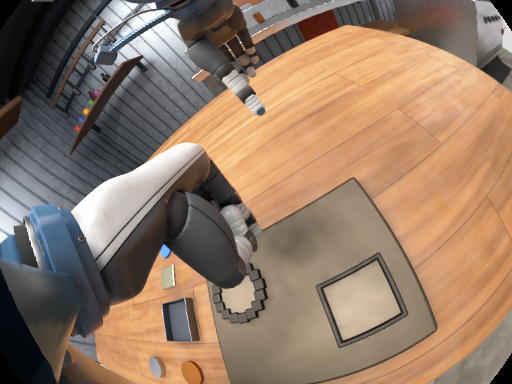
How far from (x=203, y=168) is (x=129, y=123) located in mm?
3188

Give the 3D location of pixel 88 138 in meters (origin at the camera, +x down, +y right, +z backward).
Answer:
(-0.875, -2.740, -1.992)

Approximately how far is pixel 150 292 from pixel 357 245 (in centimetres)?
58.3

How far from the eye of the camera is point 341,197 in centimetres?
28.3

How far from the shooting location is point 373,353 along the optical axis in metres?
0.140

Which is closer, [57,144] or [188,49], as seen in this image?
[188,49]

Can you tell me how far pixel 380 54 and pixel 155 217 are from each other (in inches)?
30.86

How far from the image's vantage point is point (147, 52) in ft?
5.461

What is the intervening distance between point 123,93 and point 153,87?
1.665 feet

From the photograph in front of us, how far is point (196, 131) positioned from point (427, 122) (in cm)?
85.5

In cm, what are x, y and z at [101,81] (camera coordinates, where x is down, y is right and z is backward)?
(-164.6, -230.1, -165.1)

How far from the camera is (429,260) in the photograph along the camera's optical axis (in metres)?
0.169

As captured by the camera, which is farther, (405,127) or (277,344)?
(405,127)

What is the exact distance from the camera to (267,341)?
0.225 metres

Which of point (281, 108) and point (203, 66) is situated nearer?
point (203, 66)

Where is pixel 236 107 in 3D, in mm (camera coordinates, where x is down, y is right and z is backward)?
(-346, -80, -690)

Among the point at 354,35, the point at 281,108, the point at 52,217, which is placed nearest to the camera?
the point at 52,217

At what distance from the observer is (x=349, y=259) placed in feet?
0.758

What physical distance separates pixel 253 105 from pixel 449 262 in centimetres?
39.0

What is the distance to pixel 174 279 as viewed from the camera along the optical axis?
41.4 centimetres

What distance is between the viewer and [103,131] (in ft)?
7.302

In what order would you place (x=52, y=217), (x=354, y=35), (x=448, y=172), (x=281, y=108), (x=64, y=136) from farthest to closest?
(x=64, y=136) > (x=354, y=35) > (x=281, y=108) > (x=448, y=172) > (x=52, y=217)

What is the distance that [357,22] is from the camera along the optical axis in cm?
180.4
